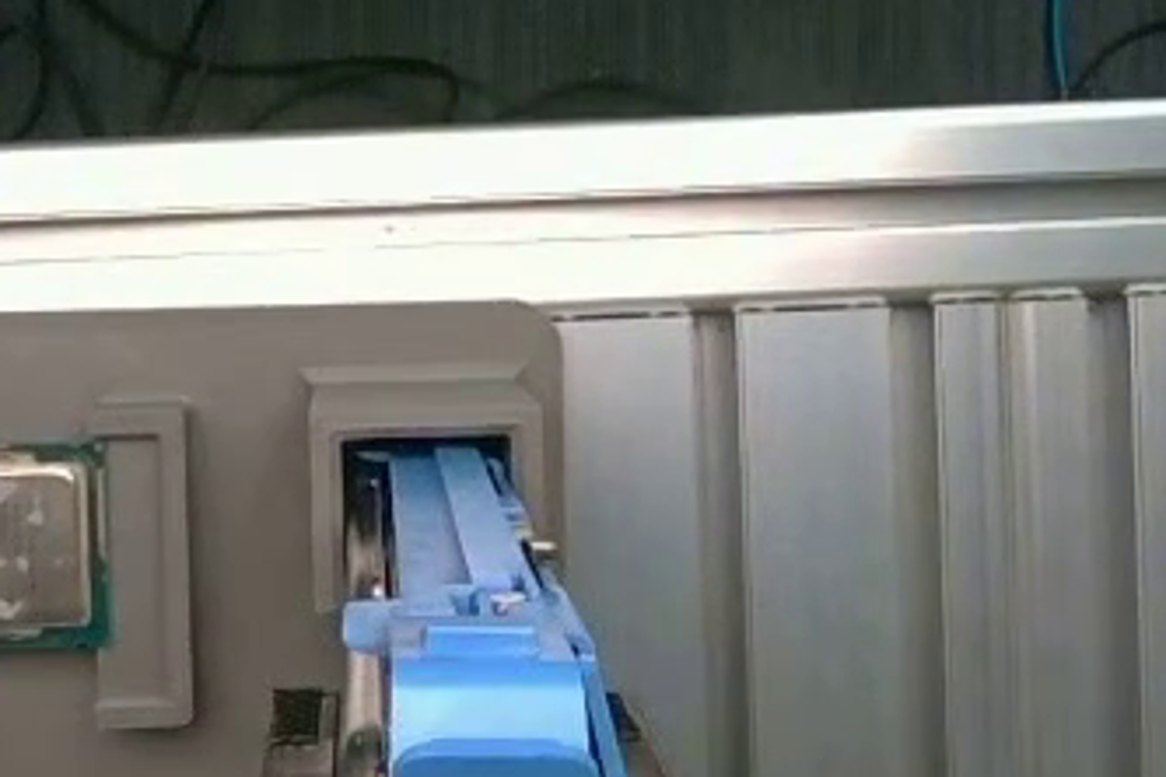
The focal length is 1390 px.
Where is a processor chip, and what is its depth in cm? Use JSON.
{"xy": [1, 516], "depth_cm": 24.9}
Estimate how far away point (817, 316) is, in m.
0.273
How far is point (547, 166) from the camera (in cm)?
27.3
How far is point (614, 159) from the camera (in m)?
0.273
